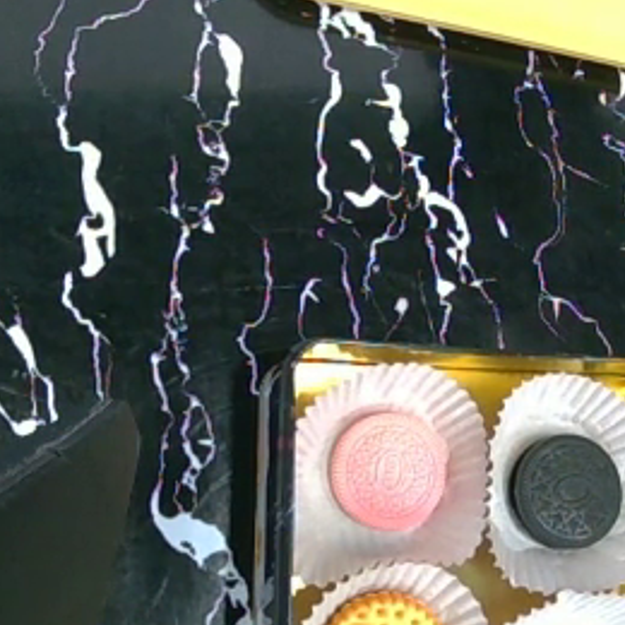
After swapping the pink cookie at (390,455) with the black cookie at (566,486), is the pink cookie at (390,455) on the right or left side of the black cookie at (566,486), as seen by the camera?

right

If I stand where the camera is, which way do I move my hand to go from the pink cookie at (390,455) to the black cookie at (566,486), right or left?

right

